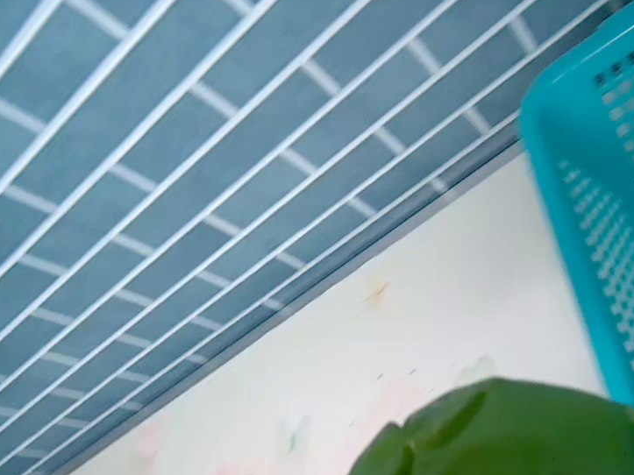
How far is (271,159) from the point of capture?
0.491 meters

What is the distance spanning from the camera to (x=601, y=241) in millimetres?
337

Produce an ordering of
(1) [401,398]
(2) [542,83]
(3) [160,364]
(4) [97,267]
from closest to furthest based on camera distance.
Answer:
(2) [542,83]
(1) [401,398]
(4) [97,267]
(3) [160,364]

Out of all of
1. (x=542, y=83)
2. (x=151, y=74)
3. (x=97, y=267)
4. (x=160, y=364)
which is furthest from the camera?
(x=160, y=364)

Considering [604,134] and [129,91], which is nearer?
[604,134]

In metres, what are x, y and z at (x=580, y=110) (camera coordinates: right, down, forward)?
(0.169, -0.074, 0.368)

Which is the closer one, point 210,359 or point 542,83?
point 542,83

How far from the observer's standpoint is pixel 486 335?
444 millimetres

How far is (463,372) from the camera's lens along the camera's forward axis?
0.445 m

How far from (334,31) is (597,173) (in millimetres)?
197

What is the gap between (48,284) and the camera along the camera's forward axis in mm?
562

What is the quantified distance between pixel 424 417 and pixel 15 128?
0.418m

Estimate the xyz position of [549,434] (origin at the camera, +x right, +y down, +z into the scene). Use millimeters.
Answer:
(33, 26, 77)

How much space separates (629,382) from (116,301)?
0.472 meters

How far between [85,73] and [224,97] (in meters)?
0.083

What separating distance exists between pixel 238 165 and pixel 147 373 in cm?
32.2

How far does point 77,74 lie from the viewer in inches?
16.43

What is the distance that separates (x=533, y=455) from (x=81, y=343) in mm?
628

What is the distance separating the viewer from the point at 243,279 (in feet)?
1.980

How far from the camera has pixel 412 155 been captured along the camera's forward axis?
0.511m

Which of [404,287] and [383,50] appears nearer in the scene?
[383,50]

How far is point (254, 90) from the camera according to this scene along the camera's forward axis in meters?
0.444

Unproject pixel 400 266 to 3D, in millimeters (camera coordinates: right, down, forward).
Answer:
(78, 27, 528)
